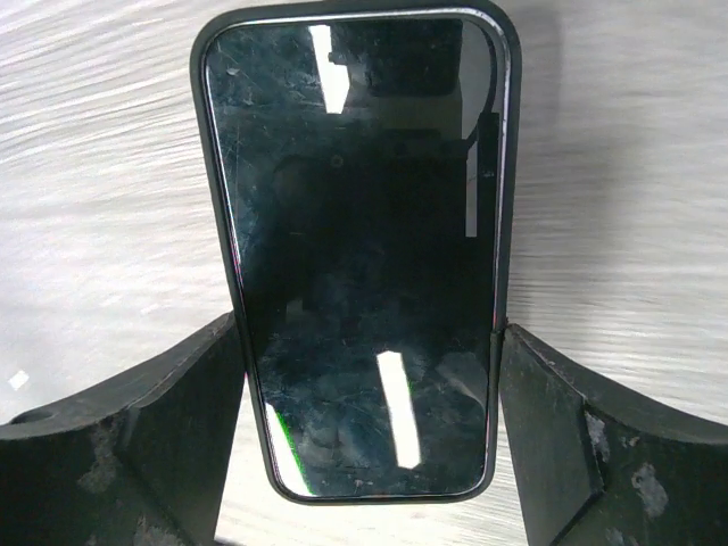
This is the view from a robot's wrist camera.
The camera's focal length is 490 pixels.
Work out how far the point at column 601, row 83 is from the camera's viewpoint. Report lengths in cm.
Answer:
13.9
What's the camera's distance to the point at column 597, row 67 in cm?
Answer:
13.8
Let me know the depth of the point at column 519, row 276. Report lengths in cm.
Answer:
17.1
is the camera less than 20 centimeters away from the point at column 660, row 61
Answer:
Yes.
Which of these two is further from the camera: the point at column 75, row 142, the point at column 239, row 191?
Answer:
point at column 75, row 142
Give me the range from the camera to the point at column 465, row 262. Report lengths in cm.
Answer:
12.7
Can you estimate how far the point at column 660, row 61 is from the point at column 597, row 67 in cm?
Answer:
1.6
